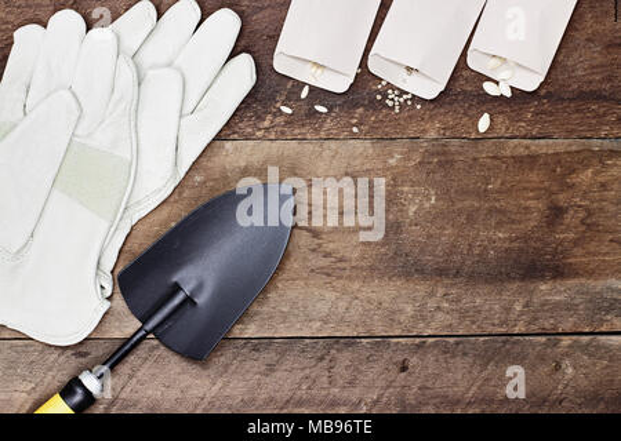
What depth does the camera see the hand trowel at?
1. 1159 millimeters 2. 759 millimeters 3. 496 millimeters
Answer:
2
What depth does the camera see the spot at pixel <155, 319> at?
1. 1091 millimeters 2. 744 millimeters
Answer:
2
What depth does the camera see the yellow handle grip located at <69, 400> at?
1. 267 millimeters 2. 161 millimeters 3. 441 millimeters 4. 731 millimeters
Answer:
4
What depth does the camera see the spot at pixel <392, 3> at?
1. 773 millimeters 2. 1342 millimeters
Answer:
1
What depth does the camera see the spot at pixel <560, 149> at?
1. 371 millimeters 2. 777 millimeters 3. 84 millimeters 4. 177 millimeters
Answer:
2
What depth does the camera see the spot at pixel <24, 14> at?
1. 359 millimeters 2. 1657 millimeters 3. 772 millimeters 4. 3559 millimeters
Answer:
3
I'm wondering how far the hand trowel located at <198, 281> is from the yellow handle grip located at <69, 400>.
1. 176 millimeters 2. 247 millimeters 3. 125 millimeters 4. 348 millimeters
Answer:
3
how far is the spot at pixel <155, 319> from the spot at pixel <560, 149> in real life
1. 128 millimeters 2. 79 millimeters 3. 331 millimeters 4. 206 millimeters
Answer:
3
